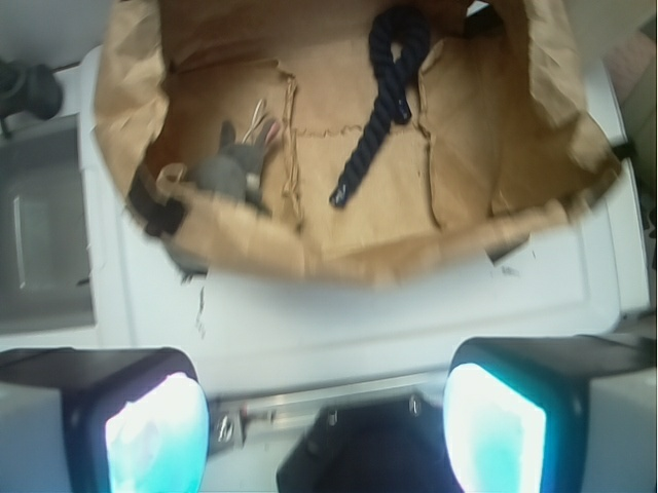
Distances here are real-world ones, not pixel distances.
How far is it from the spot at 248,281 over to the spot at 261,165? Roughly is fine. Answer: approx. 9 centimeters
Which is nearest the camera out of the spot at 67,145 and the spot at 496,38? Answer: the spot at 496,38
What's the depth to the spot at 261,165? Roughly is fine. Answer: approx. 24 centimeters
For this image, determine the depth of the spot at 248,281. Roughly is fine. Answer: approx. 26 centimeters
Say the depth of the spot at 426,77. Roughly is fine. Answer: approx. 25 centimeters
